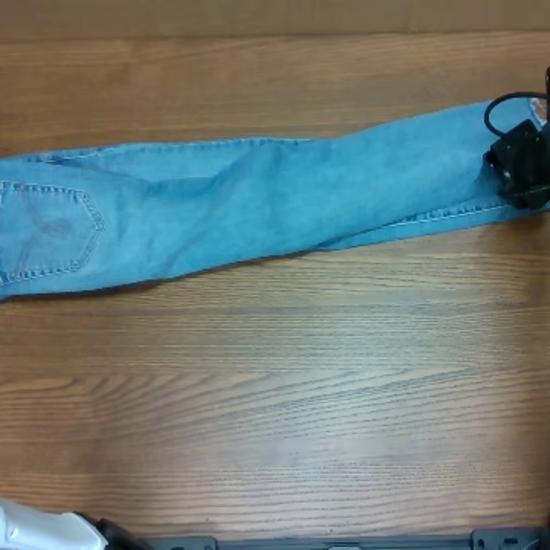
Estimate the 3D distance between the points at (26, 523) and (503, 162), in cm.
66.8
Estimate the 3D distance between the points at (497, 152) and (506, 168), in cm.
2.4
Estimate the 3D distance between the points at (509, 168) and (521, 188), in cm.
3.0
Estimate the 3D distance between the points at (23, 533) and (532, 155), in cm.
67.4
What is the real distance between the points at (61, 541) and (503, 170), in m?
0.656
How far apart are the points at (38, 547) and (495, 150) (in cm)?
67.3
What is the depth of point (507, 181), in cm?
89.9
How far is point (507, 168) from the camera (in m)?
0.887
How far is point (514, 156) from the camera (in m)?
0.889
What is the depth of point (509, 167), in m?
0.887
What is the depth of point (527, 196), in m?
0.891
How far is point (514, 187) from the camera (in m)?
0.897
